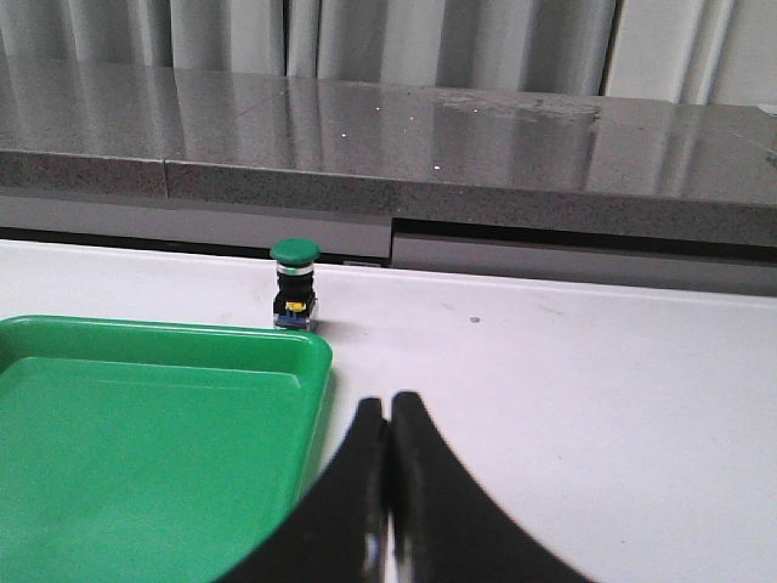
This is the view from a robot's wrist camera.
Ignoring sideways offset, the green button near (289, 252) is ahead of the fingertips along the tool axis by 13.2 inches.
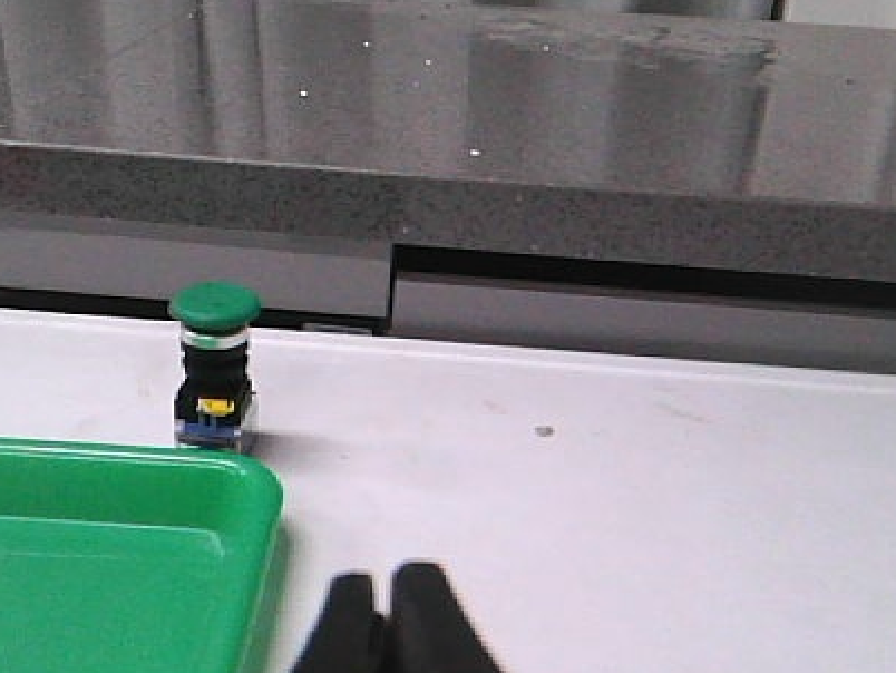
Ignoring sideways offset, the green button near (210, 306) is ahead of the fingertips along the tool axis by 13.3 inches.
